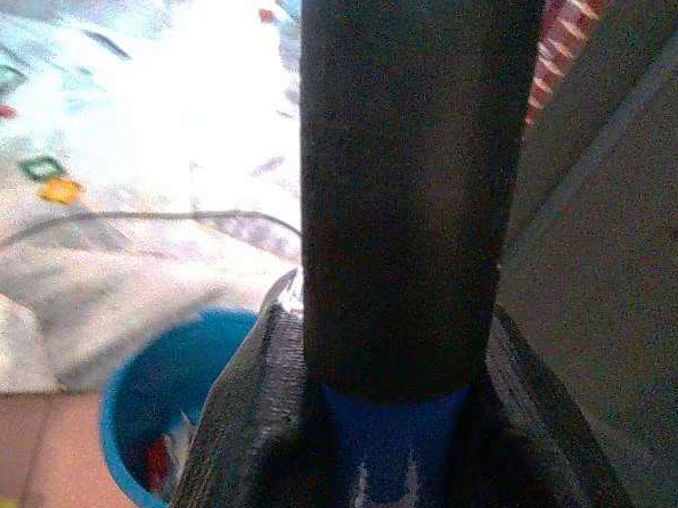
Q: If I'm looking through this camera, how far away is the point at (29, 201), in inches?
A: 38.4 in.
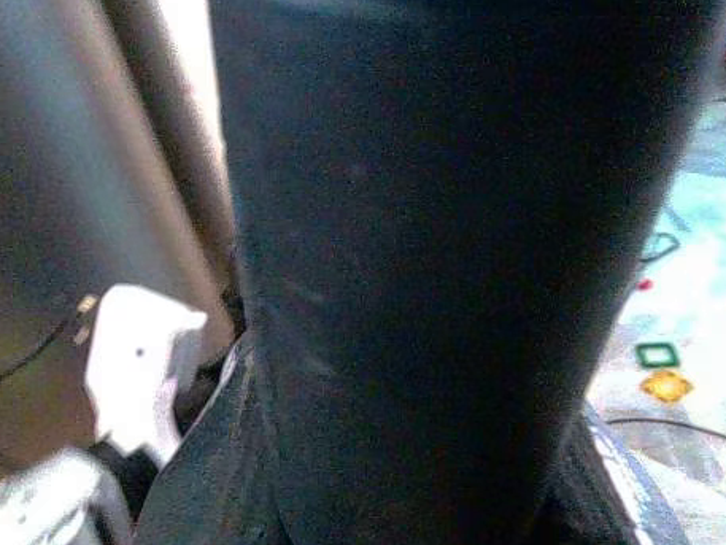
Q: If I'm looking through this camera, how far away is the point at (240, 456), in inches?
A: 2.4 in.
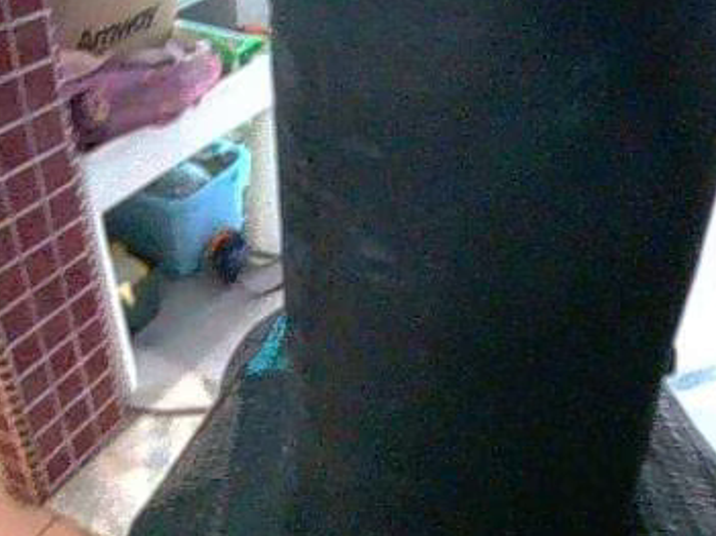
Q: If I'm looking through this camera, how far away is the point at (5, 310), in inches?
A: 35.9 in.
